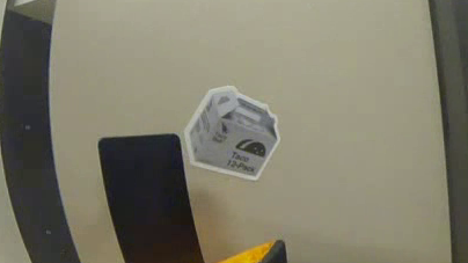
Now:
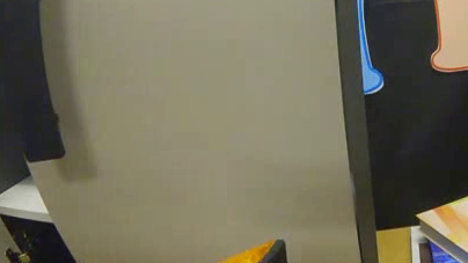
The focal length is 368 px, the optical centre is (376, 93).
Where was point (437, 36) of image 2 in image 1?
out of view
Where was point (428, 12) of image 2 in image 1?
out of view
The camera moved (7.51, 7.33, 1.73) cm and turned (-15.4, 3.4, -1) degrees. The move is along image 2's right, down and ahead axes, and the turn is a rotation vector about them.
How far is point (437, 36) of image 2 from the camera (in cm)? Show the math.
In image 1: out of view, so can't triangulate
Depth by eye ≈ 80.0 cm
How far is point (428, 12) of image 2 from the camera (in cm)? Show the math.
In image 1: out of view, so can't triangulate
Depth by eye ≈ 78.8 cm
